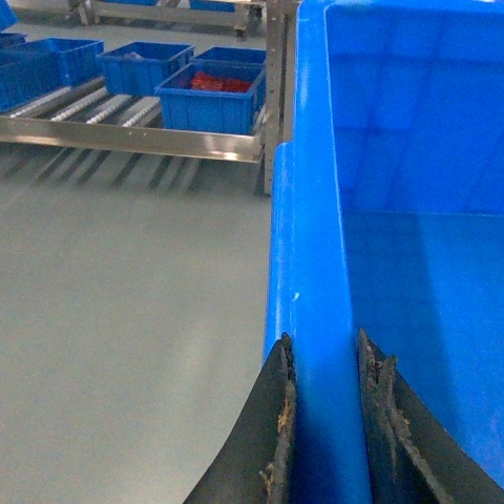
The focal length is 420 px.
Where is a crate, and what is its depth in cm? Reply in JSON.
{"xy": [137, 67], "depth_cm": 185.4}
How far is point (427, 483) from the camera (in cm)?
6.1
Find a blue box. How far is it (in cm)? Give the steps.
Location: (188, 109)
Opposite edges: (156, 92), (263, 101)
Apparent size = sqrt((263 - 156)**2 + (101 - 92)**2) = 107 px
Actual size ~ 38.9 cm
Depth = focal length * actual size / apparent size = 420 * 38.9 / 107 = 152.7 cm
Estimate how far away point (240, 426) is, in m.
0.07
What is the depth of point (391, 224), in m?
0.33
